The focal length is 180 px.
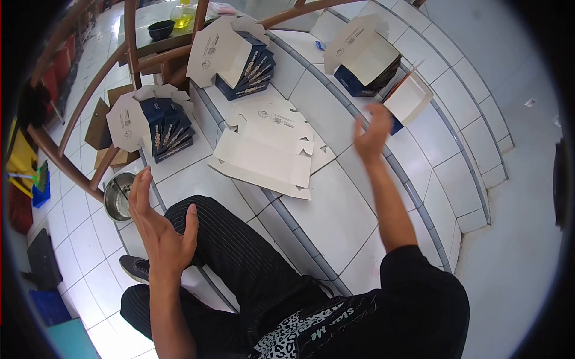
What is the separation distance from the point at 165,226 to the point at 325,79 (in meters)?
0.595

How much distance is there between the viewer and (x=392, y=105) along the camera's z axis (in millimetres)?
492

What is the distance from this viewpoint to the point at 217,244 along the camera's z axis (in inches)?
15.16

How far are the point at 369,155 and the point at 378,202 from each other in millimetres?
112

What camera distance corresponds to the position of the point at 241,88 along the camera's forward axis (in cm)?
55.2

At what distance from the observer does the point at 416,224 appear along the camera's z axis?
498 millimetres

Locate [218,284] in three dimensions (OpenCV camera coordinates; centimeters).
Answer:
(-22.4, 33.1, 50.4)

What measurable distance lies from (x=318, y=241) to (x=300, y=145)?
30.9 centimetres

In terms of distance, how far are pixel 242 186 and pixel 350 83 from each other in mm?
524

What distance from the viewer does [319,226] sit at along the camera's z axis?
541 mm

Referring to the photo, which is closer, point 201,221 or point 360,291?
point 201,221

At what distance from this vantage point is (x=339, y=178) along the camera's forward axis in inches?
24.69

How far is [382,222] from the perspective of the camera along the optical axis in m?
0.378

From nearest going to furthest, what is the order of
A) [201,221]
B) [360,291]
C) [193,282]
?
1. [201,221]
2. [360,291]
3. [193,282]

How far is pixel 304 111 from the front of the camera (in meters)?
0.669

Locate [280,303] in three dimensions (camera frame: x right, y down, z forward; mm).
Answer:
(-18, 297, 386)

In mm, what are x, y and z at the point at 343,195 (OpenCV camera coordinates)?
(191, 41, 607)

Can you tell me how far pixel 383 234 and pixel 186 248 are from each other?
1.321ft

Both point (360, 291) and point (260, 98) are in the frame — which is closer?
point (360, 291)

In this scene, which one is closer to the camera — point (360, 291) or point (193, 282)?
point (360, 291)

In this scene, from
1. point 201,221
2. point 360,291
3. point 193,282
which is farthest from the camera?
point 193,282

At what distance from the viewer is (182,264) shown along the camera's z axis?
22.1 cm

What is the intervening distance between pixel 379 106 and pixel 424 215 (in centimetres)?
39.4
